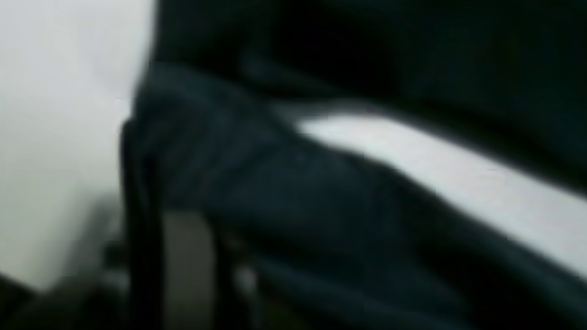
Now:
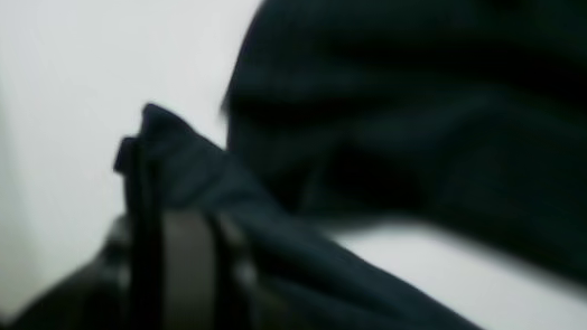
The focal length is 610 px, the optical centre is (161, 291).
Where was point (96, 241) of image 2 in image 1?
out of view
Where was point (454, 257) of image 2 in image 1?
[422, 154]
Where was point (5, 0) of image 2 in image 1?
out of view
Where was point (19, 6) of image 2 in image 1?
out of view
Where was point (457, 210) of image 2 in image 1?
[431, 96]
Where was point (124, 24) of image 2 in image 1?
out of view
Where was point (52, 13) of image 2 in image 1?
out of view
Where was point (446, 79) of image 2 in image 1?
out of view
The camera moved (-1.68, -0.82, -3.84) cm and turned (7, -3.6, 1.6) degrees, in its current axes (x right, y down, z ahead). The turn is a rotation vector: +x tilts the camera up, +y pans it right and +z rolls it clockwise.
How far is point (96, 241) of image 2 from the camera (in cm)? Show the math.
Same point in image 1: out of view, so can't triangulate
Estimated depth ≈ 20.9 cm
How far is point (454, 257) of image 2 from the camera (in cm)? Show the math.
Same point in image 1: (422, 154)
Lens distortion: small
Corrected for the turn = (422, 154) rotated by (-7, 3.6, -1.6) degrees = (460, 220)
Parallax in y = 220 - 257 = -37 px
Pixels from centre = 220 - 291 = -71 px
Depth = (focal length · move down - pixels from centre · move ahead) / parallax = (610 · (-0.82) - (-71) · (-3.84)) / (-37) = (-500.2 - 272.64) / (-37) = -772.84 / (-37) = 20.9 cm
